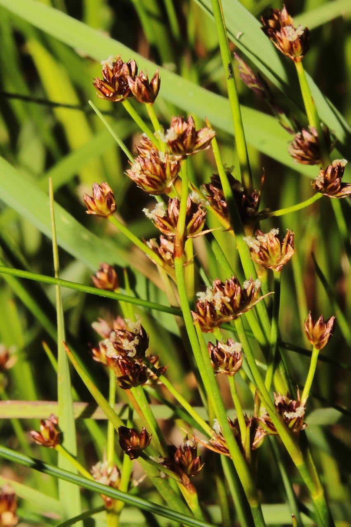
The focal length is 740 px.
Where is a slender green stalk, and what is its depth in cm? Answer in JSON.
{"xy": [274, 330], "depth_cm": 10.7}
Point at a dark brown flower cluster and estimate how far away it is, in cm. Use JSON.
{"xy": [128, 355], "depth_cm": 10.5}
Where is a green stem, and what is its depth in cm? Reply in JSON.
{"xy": [206, 363], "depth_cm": 10.0}
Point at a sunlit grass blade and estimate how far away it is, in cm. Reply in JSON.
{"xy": [64, 393], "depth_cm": 12.8}
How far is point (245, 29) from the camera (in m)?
0.132
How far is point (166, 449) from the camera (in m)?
0.114
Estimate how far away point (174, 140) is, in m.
0.094
